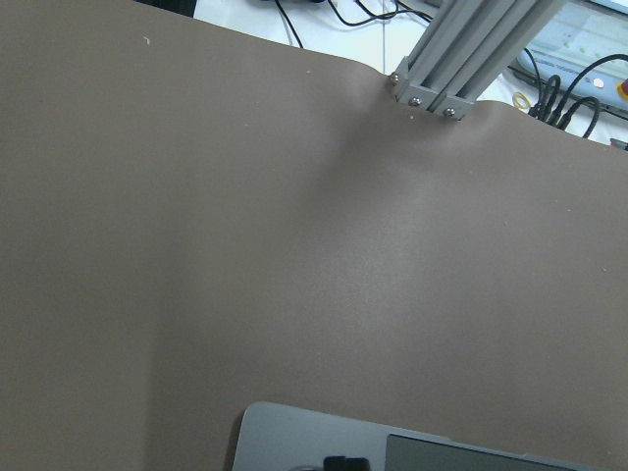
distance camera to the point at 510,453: 28.3cm
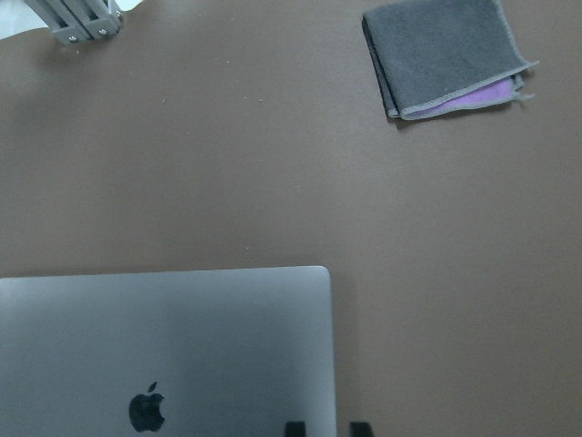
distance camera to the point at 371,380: 33.6cm
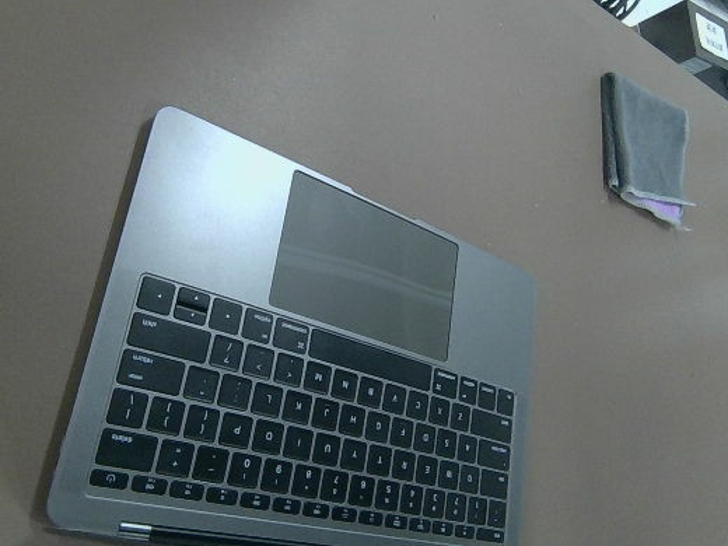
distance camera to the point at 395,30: 46.7cm
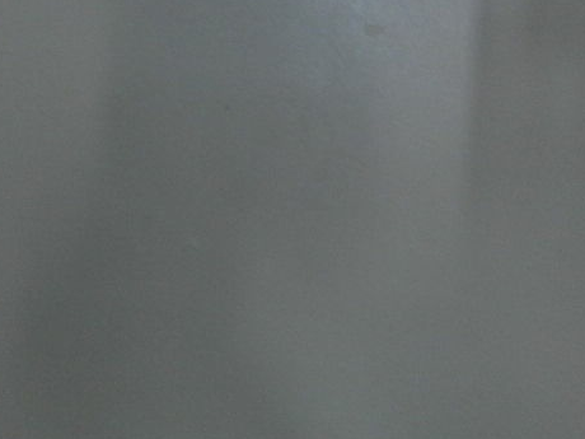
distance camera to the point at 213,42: 39.0cm
